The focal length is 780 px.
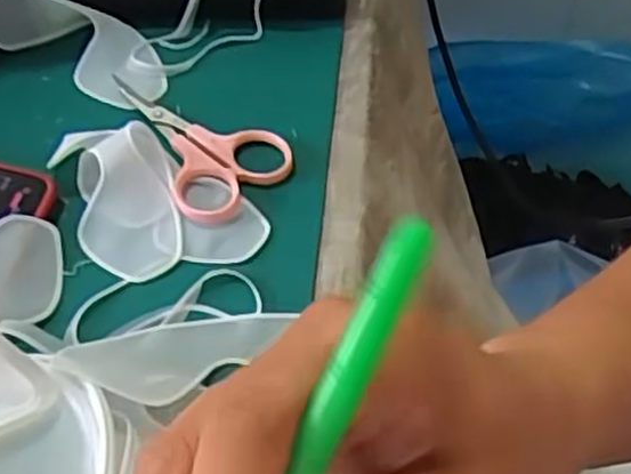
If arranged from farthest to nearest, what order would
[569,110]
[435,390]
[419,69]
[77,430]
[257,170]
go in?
[569,110]
[419,69]
[257,170]
[77,430]
[435,390]

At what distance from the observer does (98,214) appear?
14.67 inches

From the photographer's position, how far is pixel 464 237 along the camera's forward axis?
1.890 ft

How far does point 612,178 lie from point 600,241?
0.495ft

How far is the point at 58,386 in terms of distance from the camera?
309mm

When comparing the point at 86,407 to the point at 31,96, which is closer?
the point at 86,407

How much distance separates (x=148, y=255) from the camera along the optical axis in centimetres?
36.3

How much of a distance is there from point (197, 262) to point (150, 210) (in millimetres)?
35

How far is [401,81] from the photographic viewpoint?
502mm

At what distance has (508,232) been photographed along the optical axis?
1099mm

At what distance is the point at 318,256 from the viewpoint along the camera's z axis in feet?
1.165

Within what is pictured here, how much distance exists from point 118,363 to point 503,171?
38.55 inches

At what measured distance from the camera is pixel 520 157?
4.089ft

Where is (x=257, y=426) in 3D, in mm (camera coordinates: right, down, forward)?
(-10, 34, 151)

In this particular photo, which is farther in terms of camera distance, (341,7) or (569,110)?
(569,110)

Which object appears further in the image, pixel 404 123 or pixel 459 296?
pixel 404 123

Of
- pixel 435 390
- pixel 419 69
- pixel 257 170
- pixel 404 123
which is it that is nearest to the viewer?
pixel 435 390

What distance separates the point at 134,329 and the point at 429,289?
146 mm

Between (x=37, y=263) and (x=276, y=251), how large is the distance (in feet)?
0.326

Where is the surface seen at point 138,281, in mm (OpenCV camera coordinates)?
(-74, 18, 356)

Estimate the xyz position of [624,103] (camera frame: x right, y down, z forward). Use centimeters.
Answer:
(44.1, -18.8, 105.6)

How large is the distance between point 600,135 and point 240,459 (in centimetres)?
110.7

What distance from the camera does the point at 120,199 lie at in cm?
37.0
